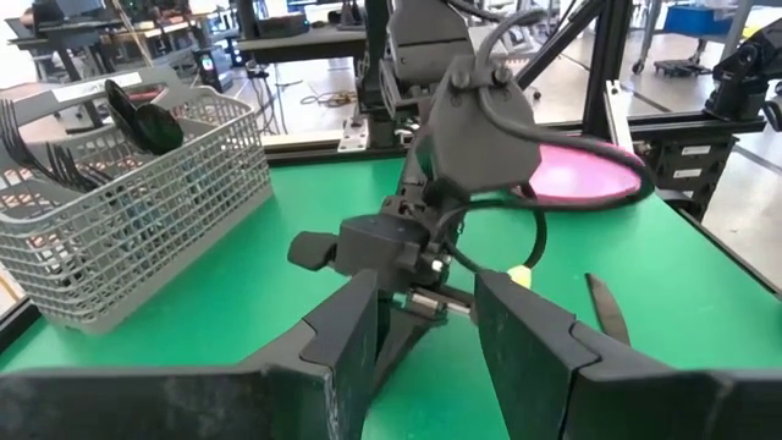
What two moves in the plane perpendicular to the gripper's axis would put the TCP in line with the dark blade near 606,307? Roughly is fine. 18 cm right; 13 cm down
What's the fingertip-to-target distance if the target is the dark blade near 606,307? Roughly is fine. approx 30 cm
